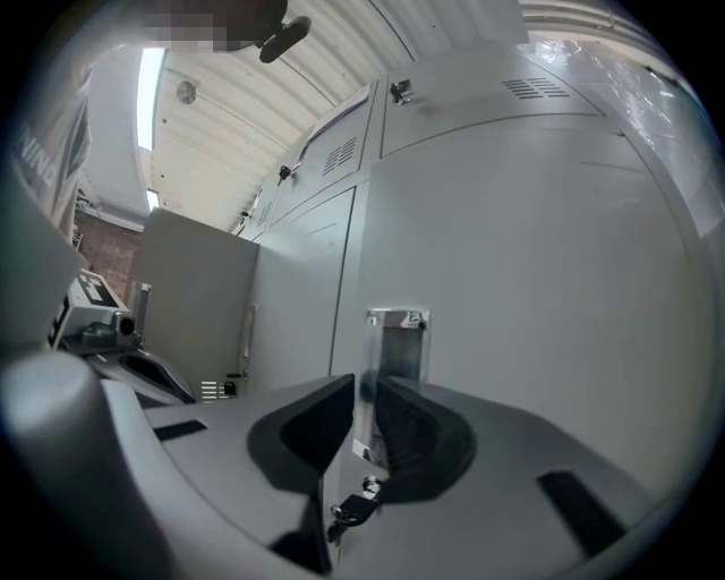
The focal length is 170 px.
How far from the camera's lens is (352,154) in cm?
21.3

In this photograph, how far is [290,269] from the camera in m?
0.231

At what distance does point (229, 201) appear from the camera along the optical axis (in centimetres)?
216.8

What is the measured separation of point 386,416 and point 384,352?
0.135 ft

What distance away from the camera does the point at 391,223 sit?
13.9 centimetres

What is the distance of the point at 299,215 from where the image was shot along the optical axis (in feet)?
0.847

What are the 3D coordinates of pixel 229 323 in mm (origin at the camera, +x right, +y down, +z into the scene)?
(-289, 70, 305)

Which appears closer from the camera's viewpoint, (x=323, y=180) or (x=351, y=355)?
(x=351, y=355)

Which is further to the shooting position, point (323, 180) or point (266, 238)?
point (266, 238)

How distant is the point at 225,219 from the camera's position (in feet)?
8.641

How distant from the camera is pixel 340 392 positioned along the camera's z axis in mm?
89

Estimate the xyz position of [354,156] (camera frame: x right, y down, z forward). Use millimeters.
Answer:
(-16, -193, 209)

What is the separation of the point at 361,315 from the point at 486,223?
0.112m

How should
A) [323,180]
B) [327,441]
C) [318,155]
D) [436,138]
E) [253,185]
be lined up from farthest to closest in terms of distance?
[253,185], [318,155], [323,180], [436,138], [327,441]

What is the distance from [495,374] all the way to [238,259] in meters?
0.445

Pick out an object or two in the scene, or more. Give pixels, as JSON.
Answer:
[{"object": "key", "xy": [349, 512]}]

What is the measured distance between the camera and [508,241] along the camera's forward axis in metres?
0.083

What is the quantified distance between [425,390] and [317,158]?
409mm
